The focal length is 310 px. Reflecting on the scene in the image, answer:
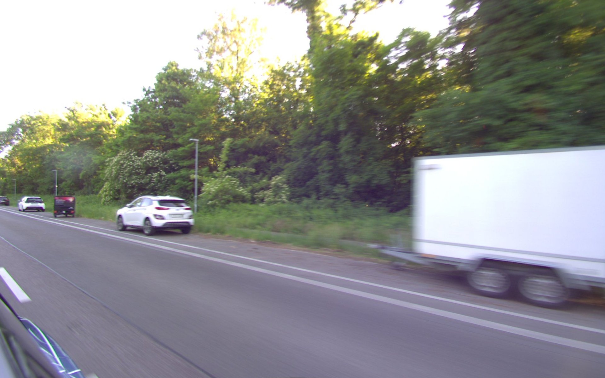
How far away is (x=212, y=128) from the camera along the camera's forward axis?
27048 millimetres

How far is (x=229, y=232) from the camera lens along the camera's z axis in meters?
12.9

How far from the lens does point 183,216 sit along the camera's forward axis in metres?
12.9

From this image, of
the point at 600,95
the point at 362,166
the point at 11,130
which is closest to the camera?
the point at 600,95

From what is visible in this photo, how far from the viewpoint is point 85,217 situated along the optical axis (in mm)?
23172

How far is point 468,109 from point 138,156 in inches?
1074

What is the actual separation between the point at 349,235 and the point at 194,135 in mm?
18381

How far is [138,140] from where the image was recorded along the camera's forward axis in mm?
28206

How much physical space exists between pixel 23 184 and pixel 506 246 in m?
104

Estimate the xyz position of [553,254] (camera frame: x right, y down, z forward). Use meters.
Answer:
(3.72, 0.94, 4.58)

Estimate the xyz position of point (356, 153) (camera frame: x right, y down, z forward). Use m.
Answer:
(3.31, -1.85, 17.61)

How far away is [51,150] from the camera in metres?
58.8

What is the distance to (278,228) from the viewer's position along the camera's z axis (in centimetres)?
1526

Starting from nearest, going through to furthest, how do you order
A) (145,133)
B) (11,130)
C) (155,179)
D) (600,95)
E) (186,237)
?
(600,95), (186,237), (155,179), (145,133), (11,130)

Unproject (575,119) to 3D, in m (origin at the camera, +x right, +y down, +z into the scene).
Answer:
(8.19, -1.97, 9.28)

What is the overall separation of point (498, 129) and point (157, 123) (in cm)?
3093

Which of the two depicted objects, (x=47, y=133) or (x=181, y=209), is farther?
(x=47, y=133)

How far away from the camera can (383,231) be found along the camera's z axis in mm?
12483

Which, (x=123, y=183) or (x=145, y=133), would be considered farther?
(x=145, y=133)

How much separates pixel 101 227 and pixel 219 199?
705 cm

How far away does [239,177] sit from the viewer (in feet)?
89.4

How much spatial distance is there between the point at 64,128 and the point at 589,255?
2871 inches

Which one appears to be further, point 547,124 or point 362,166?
point 362,166
